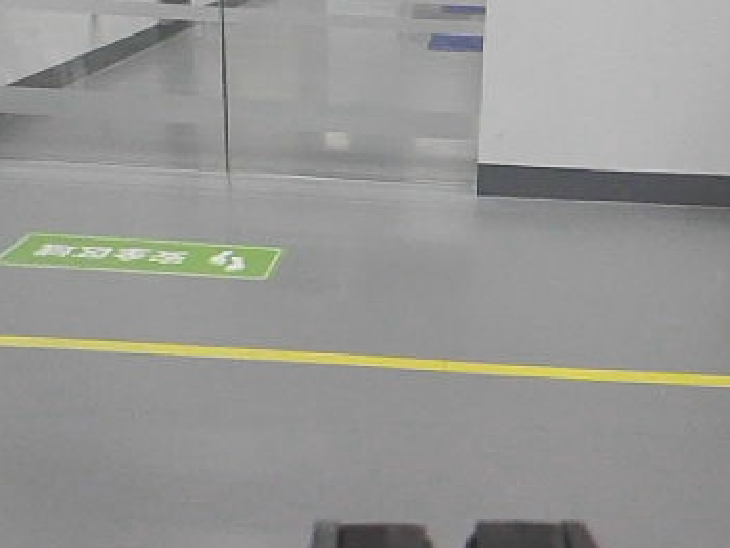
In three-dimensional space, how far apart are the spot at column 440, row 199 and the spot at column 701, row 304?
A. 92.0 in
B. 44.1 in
B
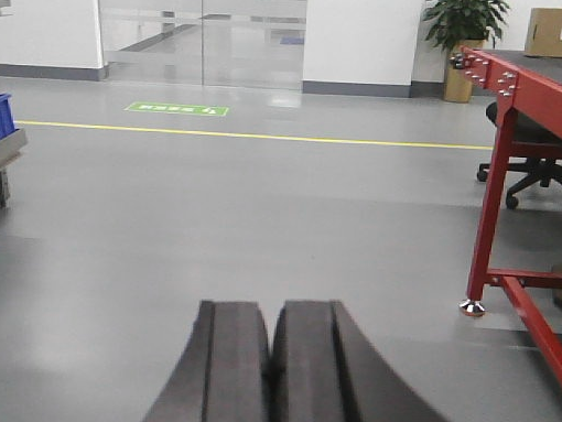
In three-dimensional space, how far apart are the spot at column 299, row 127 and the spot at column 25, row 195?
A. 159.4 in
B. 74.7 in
B
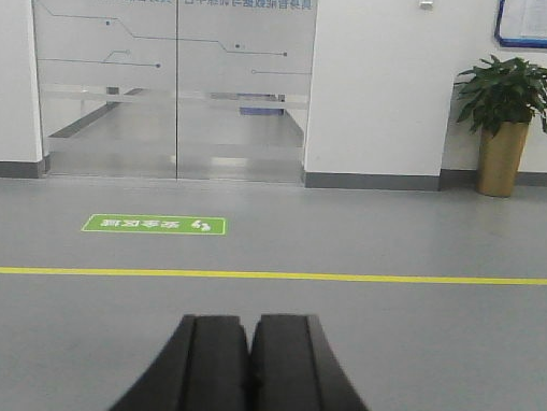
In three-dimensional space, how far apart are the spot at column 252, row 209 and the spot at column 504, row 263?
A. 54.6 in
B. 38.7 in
A
